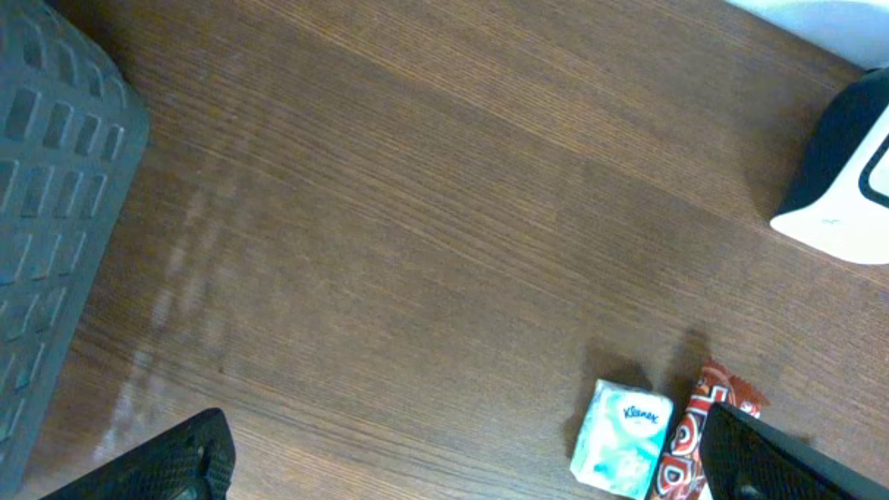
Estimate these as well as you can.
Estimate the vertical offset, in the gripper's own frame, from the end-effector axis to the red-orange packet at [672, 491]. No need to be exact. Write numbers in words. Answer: down by twenty-two centimetres
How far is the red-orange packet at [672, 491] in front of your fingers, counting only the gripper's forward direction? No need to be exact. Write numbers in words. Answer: sixteen centimetres
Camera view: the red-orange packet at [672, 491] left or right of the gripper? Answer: right
